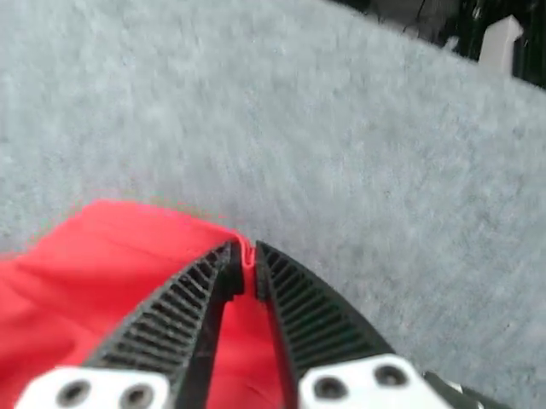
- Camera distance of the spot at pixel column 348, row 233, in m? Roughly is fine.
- Close to 0.20 metres.
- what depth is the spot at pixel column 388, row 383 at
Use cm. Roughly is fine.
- Depth: 8 centimetres.
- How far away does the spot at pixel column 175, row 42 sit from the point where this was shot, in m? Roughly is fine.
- 0.23 metres or so.
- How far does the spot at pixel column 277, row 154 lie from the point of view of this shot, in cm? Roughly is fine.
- Looks like 21 centimetres.
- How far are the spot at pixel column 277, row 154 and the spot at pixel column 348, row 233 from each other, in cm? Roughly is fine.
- Around 6 centimetres, point to point.
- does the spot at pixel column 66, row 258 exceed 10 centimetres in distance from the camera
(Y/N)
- Y.
